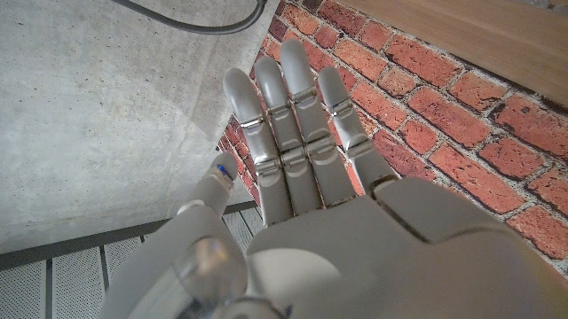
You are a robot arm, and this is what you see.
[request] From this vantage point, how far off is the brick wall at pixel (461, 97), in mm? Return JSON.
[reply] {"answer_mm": 471}
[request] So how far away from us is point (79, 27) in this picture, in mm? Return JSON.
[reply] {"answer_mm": 625}
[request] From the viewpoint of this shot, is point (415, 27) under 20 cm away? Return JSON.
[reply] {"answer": false}
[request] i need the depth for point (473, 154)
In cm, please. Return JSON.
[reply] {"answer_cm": 46}
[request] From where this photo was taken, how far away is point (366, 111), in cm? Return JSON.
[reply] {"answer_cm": 61}
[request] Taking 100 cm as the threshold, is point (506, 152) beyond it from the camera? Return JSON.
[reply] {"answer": false}
